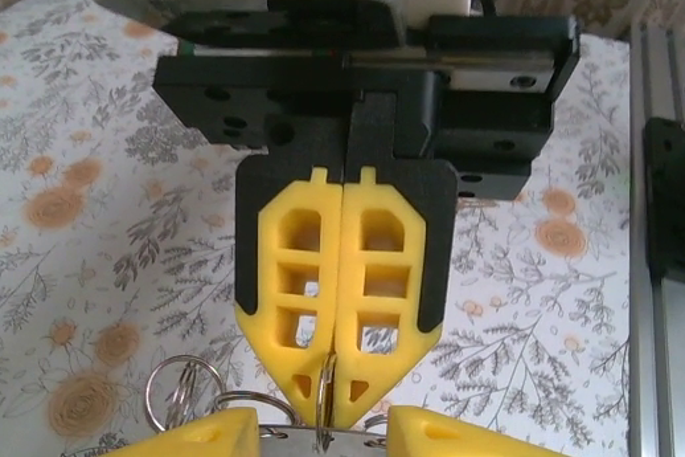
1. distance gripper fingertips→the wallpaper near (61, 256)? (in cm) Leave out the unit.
34.1
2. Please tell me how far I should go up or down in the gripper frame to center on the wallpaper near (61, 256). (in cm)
10.3 down
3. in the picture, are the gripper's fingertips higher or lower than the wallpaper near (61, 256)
lower
